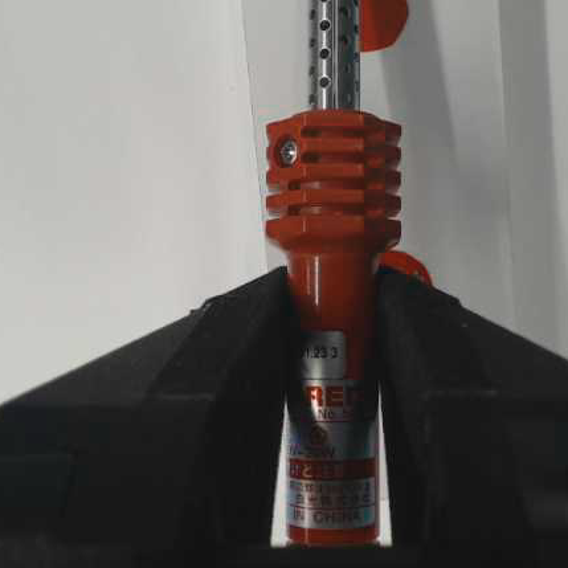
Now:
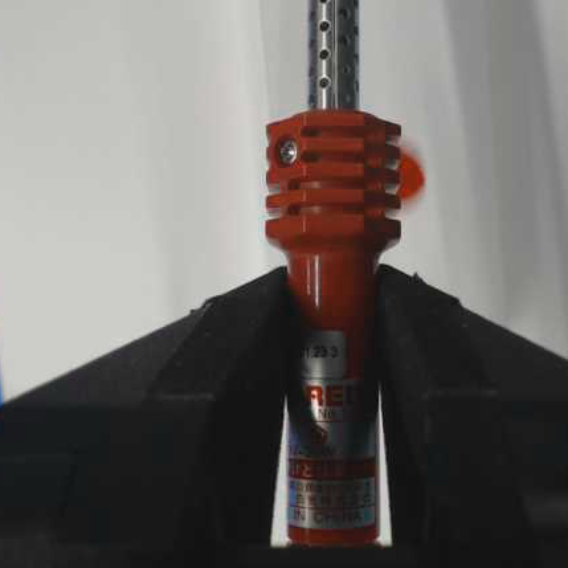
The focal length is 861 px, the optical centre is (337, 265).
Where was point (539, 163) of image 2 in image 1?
[558, 252]
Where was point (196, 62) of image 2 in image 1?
[181, 143]
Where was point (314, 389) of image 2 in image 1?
moved
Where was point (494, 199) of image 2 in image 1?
[509, 298]
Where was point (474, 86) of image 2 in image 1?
[487, 175]
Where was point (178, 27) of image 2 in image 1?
[160, 104]
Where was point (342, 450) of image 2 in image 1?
moved
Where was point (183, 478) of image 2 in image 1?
on the gripper
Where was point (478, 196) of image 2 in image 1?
[491, 296]
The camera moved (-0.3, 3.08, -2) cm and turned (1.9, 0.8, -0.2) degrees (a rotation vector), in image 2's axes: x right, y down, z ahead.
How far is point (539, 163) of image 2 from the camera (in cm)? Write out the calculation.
In image 1: (558, 252)
Lens distortion: small
Corrected for the turn = (558, 252) rotated by (-1.9, -0.8, 0.2) degrees = (545, 281)
Disparity in y = 281 - 163 = 118 px
Pixels from centre = 281 - 265 = 16 px
Depth = (focal length × move down - pixels from centre × move ahead) / disparity = (861 × 3.08 - 16 × (-2)) / 118 = (2651.88 - (-32)) / 118 = 2683.88 / 118 = 22.7 cm
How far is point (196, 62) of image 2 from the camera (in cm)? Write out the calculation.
In image 1: (181, 143)
Lens distortion: small
Corrected for the turn = (181, 143) rotated by (-1.9, -0.8, 0.2) degrees = (170, 171)
Disparity in y = 171 - 62 = 109 px
Pixels from centre = 171 - 265 = -94 px
Depth = (focal length × move down - pixels from centre × move ahead) / disparity = (861 × 3.08 - (-94) × (-2)) / 109 = (2651.88 - 188) / 109 = 2463.88 / 109 = 22.6 cm
